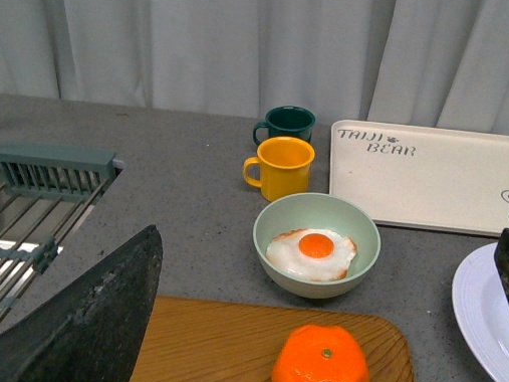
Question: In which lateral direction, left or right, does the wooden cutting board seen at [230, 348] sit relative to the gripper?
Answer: Left

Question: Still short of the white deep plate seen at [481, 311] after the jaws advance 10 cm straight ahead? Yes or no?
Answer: Yes

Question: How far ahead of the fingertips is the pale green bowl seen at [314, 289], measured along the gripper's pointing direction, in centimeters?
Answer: 19.0 cm

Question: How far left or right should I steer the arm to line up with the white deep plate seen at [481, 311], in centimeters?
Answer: Right 17.9 cm

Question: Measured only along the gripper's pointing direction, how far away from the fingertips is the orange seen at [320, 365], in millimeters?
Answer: 102 mm

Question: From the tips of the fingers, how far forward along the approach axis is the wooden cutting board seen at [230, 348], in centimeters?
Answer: 15.1 cm

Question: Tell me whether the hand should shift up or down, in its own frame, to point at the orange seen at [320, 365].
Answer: Down

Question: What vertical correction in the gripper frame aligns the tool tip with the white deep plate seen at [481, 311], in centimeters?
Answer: Down 24.9 cm

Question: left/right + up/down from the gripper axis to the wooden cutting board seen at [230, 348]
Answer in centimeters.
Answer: Left 6.2 cm / down 25.4 cm

